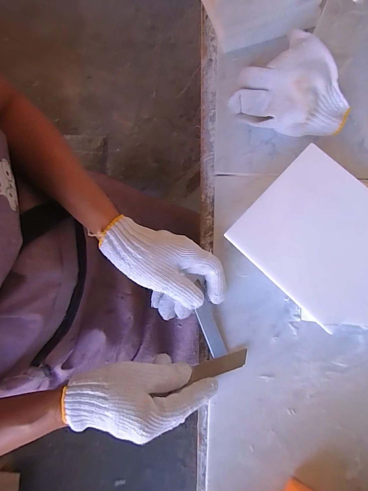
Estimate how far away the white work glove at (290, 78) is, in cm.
35.2
